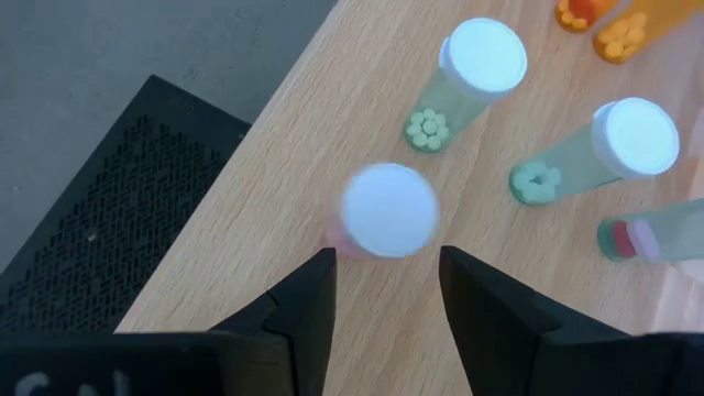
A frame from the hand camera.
The bottle near (482, 59) sits on which side of the fingers, left or right? Answer in JSON. Answer: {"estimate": "right"}
How far is the white round cap near (634, 130) displaced sideways from the gripper fingers? Report lengths in millimeters. Answer in JSON. Count right as positive. Answer: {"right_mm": 77}
please estimate depth for the bottle near (482, 59)
Report lengths in millimeters. Answer in JSON. Answer: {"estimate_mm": 107}
